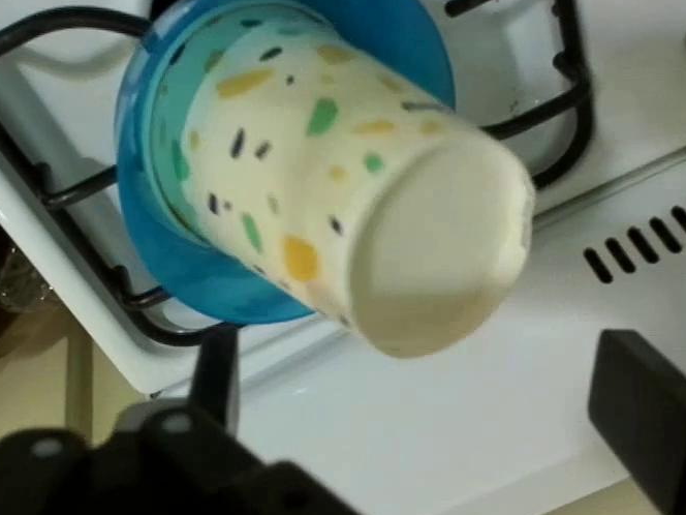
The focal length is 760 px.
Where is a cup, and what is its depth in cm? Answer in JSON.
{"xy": [320, 170], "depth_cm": 17.8}
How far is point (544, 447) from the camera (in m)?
0.32
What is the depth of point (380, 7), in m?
0.23
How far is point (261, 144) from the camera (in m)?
0.20
